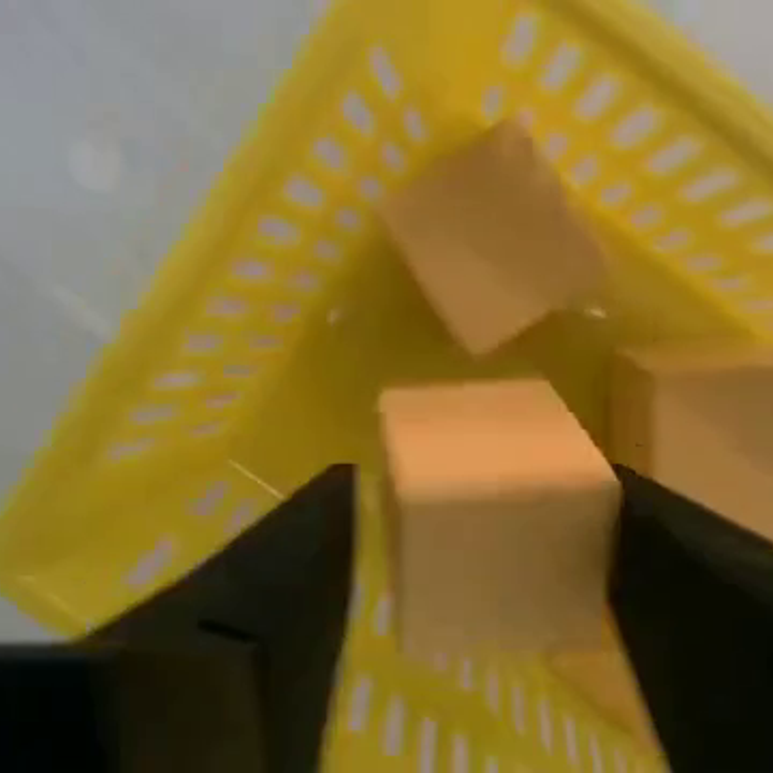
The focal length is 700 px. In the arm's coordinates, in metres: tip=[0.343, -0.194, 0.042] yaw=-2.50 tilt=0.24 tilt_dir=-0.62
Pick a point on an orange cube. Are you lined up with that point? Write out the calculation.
Orange cube: pixel (497, 505)
Where the gripper would land: (492, 499)
Error right in the picture ≈ 0.000 m
Error up in the picture ≈ 0.005 m
Picture right, in the arm's axes = (cos(yaw), sin(yaw)) = (cos(-2.50), sin(-2.50)) = (-0.801, -0.598)
Picture up, in the arm's axes = (-sin(yaw), cos(yaw)) = (0.598, -0.801)
Move = error right × picture right + error up × picture up = 0.000 × (-0.801, -0.598) + 0.005 × (0.598, -0.801) = (0.003, -0.004) m
Goal = tip + move = (0.343, -0.194) + (0.003, -0.004) = (0.346, -0.198) m
Distance to move = √(0.003² + (-0.004)²) = 0.005 m
Lined up (within 0.02 m)? 0.005 < 0.02, so yes
